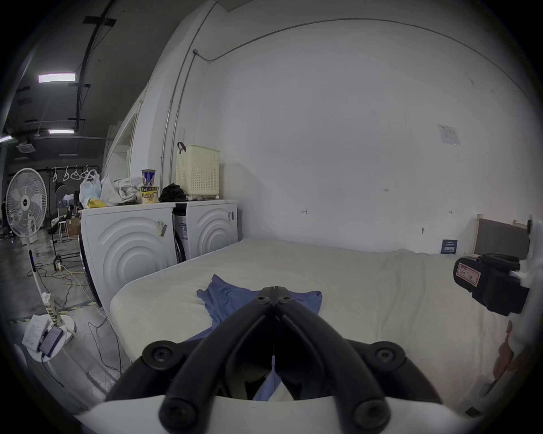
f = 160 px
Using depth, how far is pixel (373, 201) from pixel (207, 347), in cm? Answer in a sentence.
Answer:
Pixel (207, 347) lies at a distance from pixel (373, 201) of about 127.8 centimetres.
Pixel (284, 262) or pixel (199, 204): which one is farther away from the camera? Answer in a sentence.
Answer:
Measured from the camera, the farther of pixel (284, 262) and pixel (199, 204) is pixel (199, 204).
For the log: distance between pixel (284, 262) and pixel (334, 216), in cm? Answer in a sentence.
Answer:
In the real scene, pixel (284, 262) and pixel (334, 216) are separated by 59.6 centimetres, point to point.
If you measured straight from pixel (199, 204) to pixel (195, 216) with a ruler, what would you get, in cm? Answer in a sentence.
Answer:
The Euclidean distance from pixel (199, 204) to pixel (195, 216) measures 8.3 centimetres.
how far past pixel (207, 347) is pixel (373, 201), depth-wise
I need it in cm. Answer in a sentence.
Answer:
The front-to-back separation from pixel (207, 347) back to pixel (373, 201) is 99.6 centimetres.
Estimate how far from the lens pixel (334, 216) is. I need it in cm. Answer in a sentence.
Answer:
Looking through the camera, pixel (334, 216) is about 119.2 centimetres away.
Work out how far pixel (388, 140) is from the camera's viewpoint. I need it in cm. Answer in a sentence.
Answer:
Relative to the camera, pixel (388, 140) sits at a depth of 92.8 centimetres.
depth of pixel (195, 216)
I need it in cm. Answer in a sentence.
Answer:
Relative to the camera, pixel (195, 216) sits at a depth of 101.7 centimetres.
